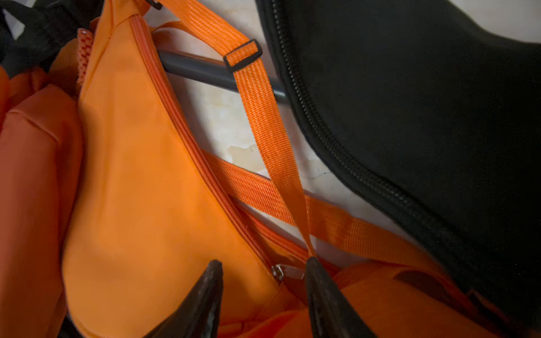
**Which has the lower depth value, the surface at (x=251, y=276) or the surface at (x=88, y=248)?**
The surface at (x=251, y=276) is nearer.

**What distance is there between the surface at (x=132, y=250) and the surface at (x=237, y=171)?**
Straight line: 0.104 m.

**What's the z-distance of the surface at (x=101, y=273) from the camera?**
The surface at (x=101, y=273) sits about 0.154 m away.

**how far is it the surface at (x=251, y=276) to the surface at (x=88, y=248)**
That's roughly 0.144 m.

